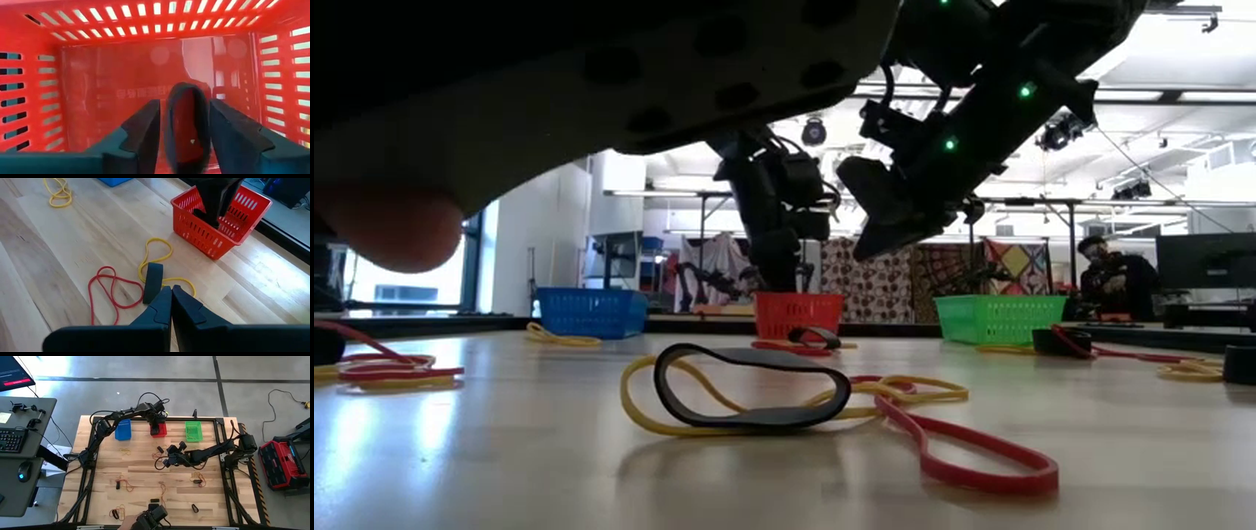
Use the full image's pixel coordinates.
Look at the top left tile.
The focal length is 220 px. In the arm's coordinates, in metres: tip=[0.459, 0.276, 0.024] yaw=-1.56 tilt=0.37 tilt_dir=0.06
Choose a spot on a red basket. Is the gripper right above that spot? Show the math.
Red basket: pixel (12, 37)
Spot straight below the gripper: (186, 107)
Error right in the picture ≈ -0.079 m
Error up in the picture ≈ 0.035 m
Picture right, in the arm's axes = (cos(yaw), sin(yaw)) = (cos(-1.56), sin(-1.56)) = (0.011, -1.000)
Picture up, in the arm's axes = (-sin(yaw), cos(yaw)) = (1.000, 0.011)
Move = error right × picture right + error up × picture up = -0.079 × (0.011, -1.000) + 0.035 × (1.000, 0.011) = (0.034, 0.079) m
Target = tip + move = (0.459, 0.276) + (0.034, 0.079) = (0.493, 0.355) m
Distance to move = √(0.034² + 0.079²) = 0.086 m
Lined up (within 0.02 m)? 0.086 ≥ 0.02, so no
